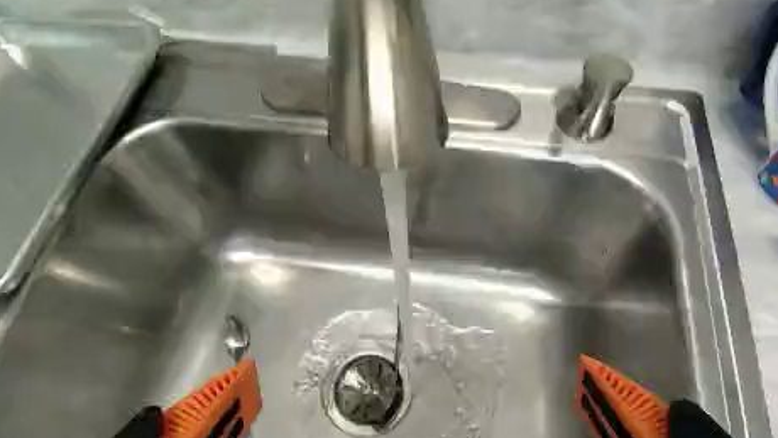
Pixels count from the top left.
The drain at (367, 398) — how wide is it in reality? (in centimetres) 10.0 cm
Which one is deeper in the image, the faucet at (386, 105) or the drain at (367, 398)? the drain
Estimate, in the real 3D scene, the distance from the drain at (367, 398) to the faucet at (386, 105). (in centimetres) 41.4 cm
